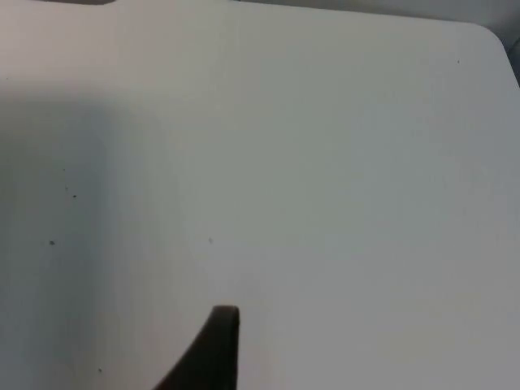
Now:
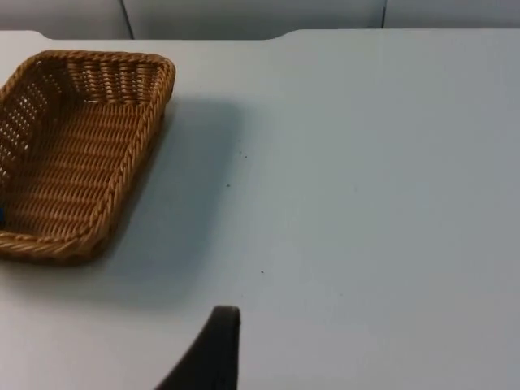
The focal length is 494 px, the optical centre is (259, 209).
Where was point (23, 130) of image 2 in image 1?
out of view
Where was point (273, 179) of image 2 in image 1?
[104, 234]
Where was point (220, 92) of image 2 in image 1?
[28, 91]
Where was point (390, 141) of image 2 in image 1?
[241, 173]
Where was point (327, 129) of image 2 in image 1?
[170, 155]
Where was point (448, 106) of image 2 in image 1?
[303, 123]
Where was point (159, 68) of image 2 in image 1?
out of view
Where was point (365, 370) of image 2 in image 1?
out of view
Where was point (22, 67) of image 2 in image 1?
out of view
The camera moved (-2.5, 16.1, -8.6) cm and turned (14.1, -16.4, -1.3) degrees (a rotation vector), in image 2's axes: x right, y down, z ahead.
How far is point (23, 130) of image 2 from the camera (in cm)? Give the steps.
In image 1: out of view, so can't triangulate
Depth ≈ 57.1 cm
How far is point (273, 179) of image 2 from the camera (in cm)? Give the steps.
In image 1: (104, 234)
Lens distortion: small
Corrected for the turn = (104, 234) rotated by (-14.1, 16.4, 1.3) degrees = (246, 355)
Shift in y = 355 - 179 = 176 px
Pixels from centre = 355 - 209 = 146 px
Depth = (focal length * move down - pixels from centre * move ahead) / shift = (494 * 16.1 - 146 * (-8.6)) / 176 = (7953.4 - (-1255.6)) / 176 = 9209 / 176 = 52.3 cm
